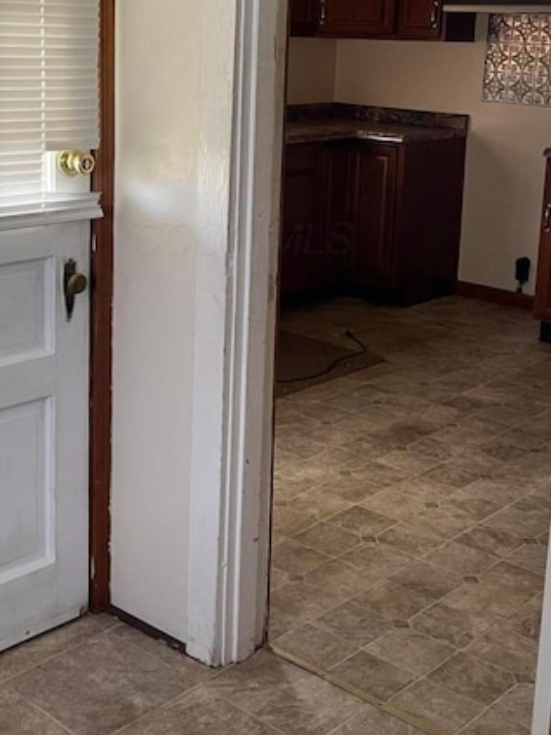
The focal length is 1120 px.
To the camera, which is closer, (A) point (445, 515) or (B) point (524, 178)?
(A) point (445, 515)

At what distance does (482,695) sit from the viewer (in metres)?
2.66

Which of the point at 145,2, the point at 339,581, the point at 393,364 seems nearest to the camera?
the point at 145,2

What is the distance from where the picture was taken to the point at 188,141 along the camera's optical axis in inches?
95.5

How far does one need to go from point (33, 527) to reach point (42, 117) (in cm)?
97

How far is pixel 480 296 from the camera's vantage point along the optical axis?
6.23 meters

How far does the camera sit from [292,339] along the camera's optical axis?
17.5 feet

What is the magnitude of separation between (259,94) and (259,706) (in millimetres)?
1341

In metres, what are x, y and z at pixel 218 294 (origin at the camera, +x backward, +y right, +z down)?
(-2.45, -0.13, -0.16)

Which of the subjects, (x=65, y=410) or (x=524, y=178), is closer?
(x=65, y=410)

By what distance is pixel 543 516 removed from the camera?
11.8 ft

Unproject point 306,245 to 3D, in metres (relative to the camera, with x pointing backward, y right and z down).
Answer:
(-5.82, 0.16, -0.64)

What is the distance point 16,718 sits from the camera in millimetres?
2482

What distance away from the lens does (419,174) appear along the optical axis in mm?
5810

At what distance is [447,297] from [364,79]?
4.50 feet

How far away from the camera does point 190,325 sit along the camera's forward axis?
2533 millimetres

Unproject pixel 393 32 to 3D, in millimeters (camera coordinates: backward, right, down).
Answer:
(-5823, 632, -1782)

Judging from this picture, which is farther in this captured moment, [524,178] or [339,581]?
[524,178]

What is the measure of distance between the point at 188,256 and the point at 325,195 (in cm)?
348

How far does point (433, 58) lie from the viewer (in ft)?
20.0

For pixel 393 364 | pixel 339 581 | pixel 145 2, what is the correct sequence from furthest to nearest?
pixel 393 364, pixel 339 581, pixel 145 2

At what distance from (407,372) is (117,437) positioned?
7.83ft

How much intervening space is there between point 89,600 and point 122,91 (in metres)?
1.27
